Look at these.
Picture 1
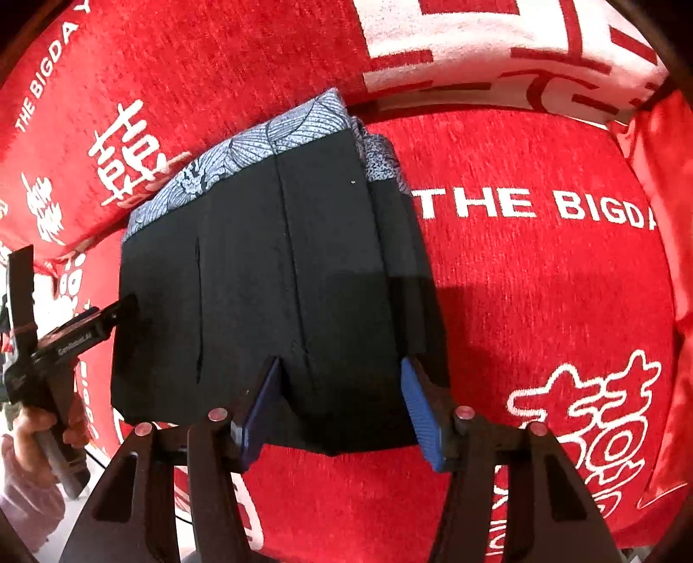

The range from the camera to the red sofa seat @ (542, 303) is 137 mm.
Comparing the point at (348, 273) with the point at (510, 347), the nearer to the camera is the point at (348, 273).
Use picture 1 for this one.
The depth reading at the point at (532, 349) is 134 mm.
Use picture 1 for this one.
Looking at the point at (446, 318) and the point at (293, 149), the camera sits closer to the point at (293, 149).
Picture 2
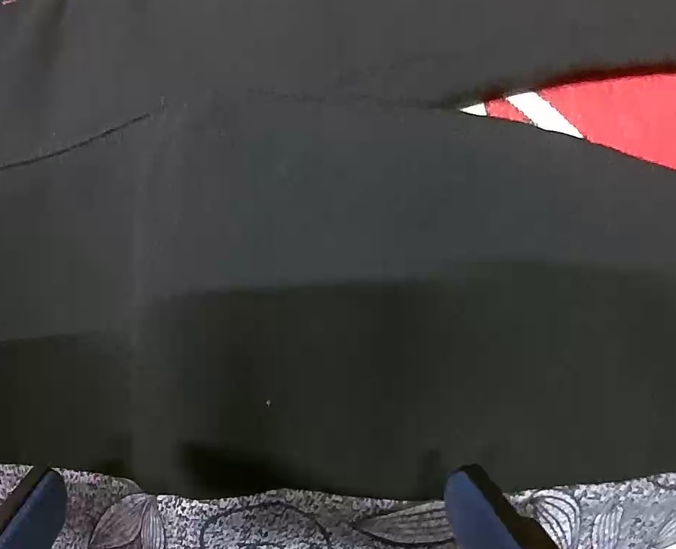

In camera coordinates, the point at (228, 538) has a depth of 133 mm.
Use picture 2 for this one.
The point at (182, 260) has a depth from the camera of 143 mm.
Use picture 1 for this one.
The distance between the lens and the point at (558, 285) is 134 mm.
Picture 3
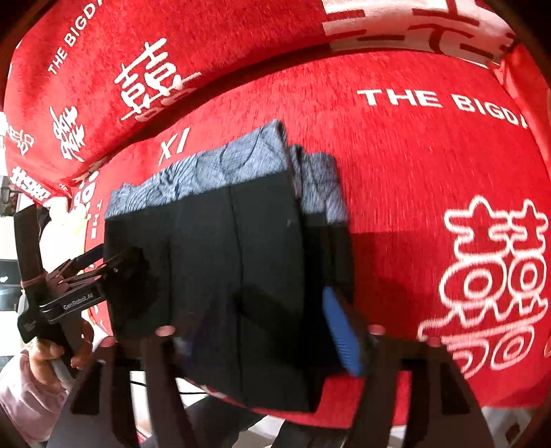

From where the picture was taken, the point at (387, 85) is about 171 mm away.
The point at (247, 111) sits 251 mm from the camera.
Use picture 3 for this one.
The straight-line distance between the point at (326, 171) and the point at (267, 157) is 45 mm.
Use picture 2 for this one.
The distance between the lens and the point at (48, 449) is 139 mm.
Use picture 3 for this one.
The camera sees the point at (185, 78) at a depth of 237 mm.
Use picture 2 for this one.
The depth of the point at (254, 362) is 138 mm.
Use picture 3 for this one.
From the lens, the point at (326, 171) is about 147 mm away.
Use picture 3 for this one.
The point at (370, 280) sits 160 mm from the camera.
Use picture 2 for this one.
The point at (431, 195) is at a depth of 143 mm.
